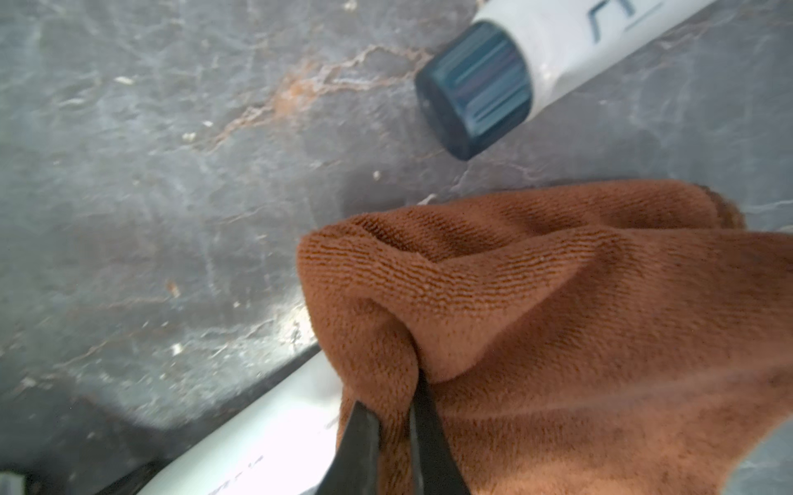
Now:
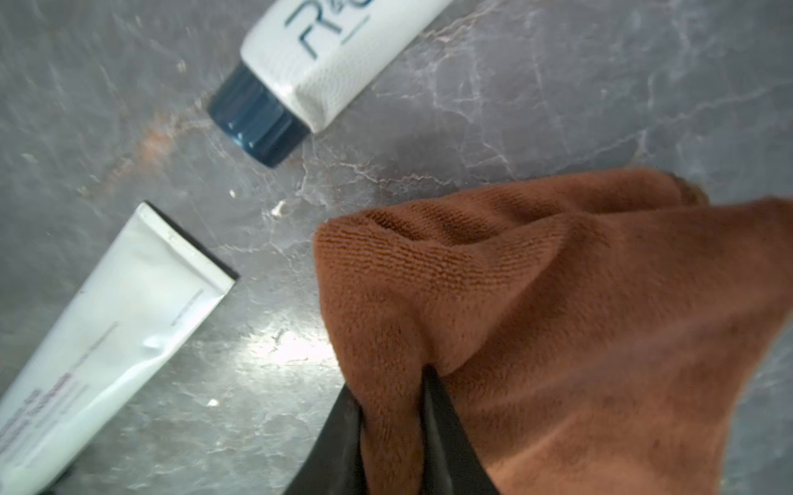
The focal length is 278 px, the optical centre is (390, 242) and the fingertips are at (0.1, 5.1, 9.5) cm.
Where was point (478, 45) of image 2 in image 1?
[700, 61]
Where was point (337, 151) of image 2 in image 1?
[510, 148]
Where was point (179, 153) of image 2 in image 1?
[323, 114]
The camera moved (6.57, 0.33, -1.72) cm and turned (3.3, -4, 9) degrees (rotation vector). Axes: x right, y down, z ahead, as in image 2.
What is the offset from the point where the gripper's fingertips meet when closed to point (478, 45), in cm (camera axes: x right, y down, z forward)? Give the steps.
Match in image 1: (700, 61)
Lens distortion: small
With the camera's turn undone = (700, 61) rotated by (-3.3, 4, -9) degrees = (699, 21)
Disparity in x = 699 - 478 = 221 px
Pixels from centre = 699 - 390 = 309 px
Depth = (focal length × move right - pixels from centre × move ahead) / disparity = (278 × 6.57 - 309 × (-1.72)) / 221 = (1826.46 - (-531.48)) / 221 = 2357.94 / 221 = 10.7 cm
Right of the camera ≈ 3.4 cm
Down from the camera ≈ -7.1 cm
Offset = (right, down, depth) - fingertips = (3.4, -7.1, 10.7) - (0.1, 5.1, 9.5) = (3.3, -12.2, 1.2) cm
Between the fingers? no
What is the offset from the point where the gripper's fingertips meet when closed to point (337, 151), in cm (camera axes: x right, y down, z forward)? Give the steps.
Match in image 1: (510, 148)
Lens distortion: small
With the camera's turn undone = (510, 148) rotated by (-3.3, 4, -9) degrees = (516, 144)
Disparity in x = 516 - 337 = 179 px
Pixels from centre = 516 - 390 = 126 px
Depth = (focal length × move right - pixels from centre × move ahead) / disparity = (278 × 6.57 - 126 × (-1.72)) / 179 = (1826.46 - (-216.72)) / 179 = 2043.18 / 179 = 11.4 cm
Right of the camera ≈ -2.2 cm
Down from the camera ≈ -3.5 cm
Offset = (right, down, depth) - fingertips = (-2.2, -3.5, 11.4) - (0.1, 5.1, 9.5) = (-2.3, -8.6, 1.9) cm
Between the fingers? no
